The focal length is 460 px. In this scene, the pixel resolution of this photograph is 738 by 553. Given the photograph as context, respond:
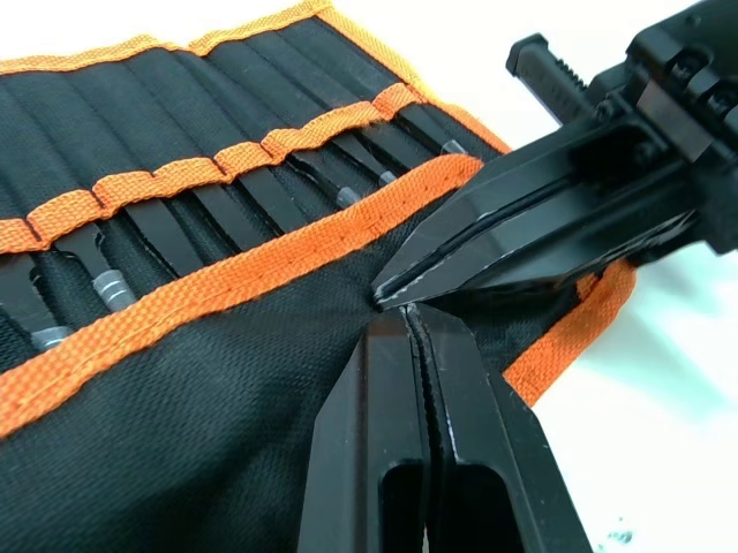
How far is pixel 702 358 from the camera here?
0.12 m

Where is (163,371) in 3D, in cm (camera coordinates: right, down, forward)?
(-3.6, 1.7, 8.1)

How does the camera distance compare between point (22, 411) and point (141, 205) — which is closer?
point (22, 411)

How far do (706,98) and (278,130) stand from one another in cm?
11.0

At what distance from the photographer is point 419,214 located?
0.409 ft

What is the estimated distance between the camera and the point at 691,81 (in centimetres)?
10.4

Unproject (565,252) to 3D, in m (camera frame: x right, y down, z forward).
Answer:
(0.046, -0.005, 0.107)

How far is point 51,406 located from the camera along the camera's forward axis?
76 millimetres

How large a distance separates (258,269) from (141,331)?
1.10 inches

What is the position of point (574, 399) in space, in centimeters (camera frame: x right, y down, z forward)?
(4.8, 2.9, 10.5)

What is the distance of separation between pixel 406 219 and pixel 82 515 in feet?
0.30

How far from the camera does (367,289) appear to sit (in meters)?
0.11

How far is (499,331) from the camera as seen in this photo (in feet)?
0.37

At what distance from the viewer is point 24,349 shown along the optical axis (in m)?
0.08

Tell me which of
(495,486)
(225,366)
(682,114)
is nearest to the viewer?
(495,486)

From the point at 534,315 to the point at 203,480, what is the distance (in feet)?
0.28

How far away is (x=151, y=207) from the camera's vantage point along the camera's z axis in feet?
0.36

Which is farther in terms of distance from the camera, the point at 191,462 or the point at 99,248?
the point at 99,248

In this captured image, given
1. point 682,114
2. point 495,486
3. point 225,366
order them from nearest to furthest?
1. point 495,486
2. point 225,366
3. point 682,114

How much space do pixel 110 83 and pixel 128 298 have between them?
0.272 feet

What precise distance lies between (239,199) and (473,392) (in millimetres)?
85

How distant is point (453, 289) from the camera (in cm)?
10.3
